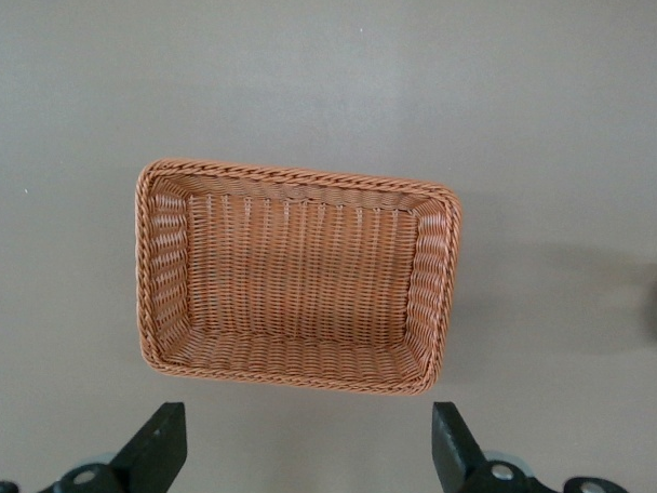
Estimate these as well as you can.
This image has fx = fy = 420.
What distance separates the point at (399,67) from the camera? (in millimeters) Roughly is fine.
467 millimetres
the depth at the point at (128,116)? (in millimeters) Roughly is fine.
483 millimetres
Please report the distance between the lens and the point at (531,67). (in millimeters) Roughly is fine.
464 millimetres
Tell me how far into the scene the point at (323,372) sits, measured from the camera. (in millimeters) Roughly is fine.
482 millimetres
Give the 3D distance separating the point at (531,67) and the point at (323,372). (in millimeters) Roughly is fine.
417 millimetres
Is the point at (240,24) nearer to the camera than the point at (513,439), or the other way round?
The point at (240,24)
